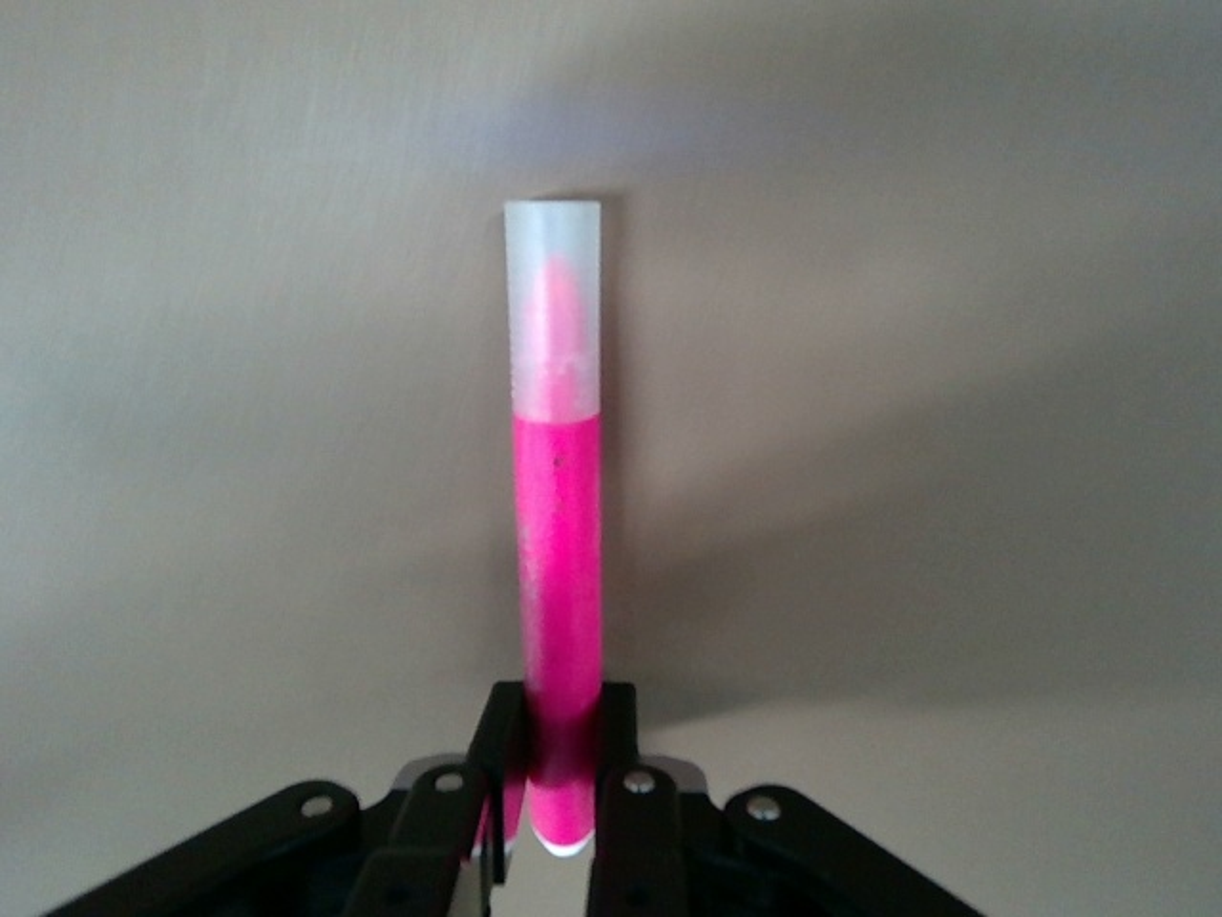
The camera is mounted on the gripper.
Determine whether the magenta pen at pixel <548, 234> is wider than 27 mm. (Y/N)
N.
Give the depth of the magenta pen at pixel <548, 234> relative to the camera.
11.4 cm.
